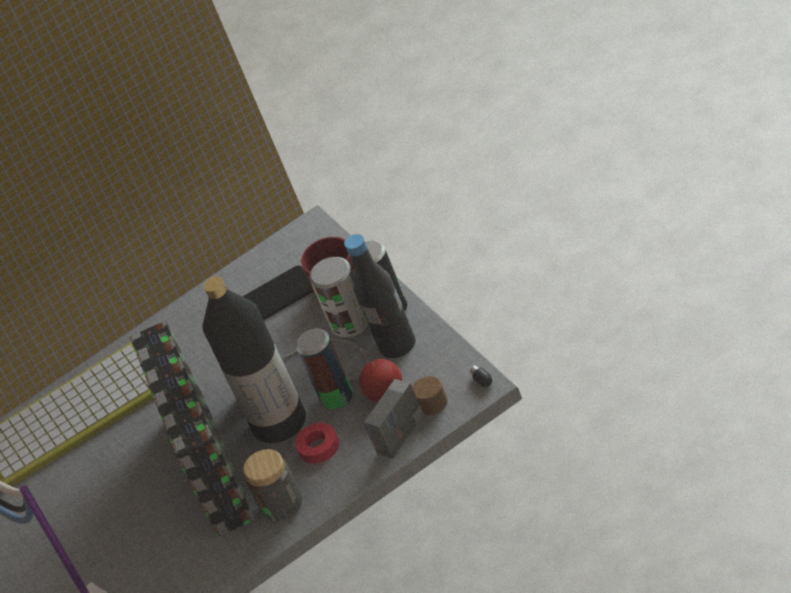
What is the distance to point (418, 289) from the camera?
534.9 cm

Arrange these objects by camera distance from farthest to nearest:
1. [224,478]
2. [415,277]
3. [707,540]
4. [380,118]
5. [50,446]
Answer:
[380,118] → [415,277] → [707,540] → [50,446] → [224,478]

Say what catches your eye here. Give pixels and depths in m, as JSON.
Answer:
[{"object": "bottle", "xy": [379, 302], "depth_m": 4.191}, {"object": "keyboard", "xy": [71, 415], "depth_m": 4.369}]

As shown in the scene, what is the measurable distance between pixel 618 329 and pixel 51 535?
1.50 meters

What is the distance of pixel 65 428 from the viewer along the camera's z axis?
14.279 feet

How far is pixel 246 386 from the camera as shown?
413.4cm

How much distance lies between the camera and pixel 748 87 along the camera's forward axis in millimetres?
5478

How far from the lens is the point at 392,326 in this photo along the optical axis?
423.0cm

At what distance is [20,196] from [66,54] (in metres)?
0.25

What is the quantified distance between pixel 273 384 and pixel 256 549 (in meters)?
0.25

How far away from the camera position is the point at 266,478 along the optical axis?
4043 mm

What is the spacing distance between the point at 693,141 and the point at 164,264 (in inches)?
49.89

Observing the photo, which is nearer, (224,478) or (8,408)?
(224,478)

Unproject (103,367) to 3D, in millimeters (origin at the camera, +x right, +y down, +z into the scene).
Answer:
(-467, 113, 4428)

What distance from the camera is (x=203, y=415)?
13.244 ft

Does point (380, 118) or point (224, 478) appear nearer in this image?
point (224, 478)

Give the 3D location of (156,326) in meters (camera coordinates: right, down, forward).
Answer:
(-0.362, 0.045, 4.197)

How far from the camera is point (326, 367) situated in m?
4.17
